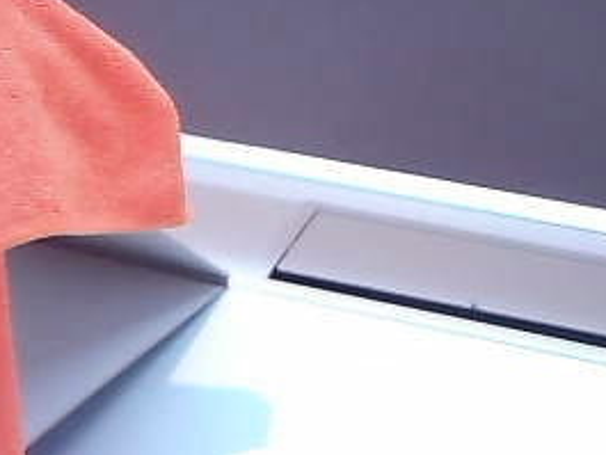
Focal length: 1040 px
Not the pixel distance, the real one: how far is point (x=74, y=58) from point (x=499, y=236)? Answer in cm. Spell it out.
thirty-seven centimetres

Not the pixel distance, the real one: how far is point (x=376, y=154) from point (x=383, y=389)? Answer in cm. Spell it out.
twenty-two centimetres

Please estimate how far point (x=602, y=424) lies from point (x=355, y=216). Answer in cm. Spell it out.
twenty-four centimetres

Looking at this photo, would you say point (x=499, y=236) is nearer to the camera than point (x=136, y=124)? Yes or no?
no

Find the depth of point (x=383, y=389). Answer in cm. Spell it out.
fifty-two centimetres

